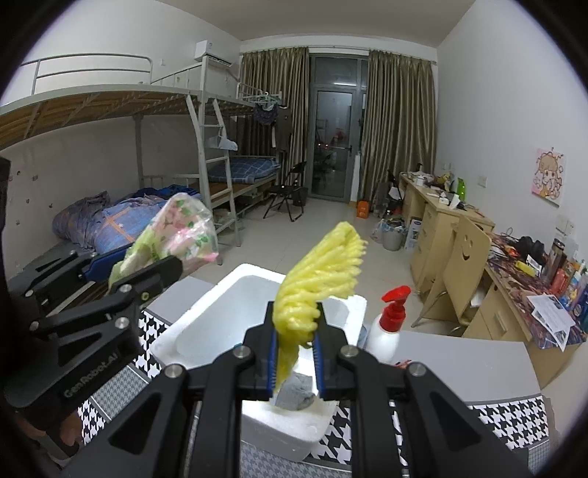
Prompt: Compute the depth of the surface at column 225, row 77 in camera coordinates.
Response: 2.78 meters

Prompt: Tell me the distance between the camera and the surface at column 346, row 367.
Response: 0.07 meters

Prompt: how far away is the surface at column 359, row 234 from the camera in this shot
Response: 2.67 meters

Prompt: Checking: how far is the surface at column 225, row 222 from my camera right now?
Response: 2.11 meters

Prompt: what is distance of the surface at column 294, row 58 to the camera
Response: 2.68 meters

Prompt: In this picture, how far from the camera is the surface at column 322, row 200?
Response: 3.81 meters

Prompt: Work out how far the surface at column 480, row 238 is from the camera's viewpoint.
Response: 0.72 meters

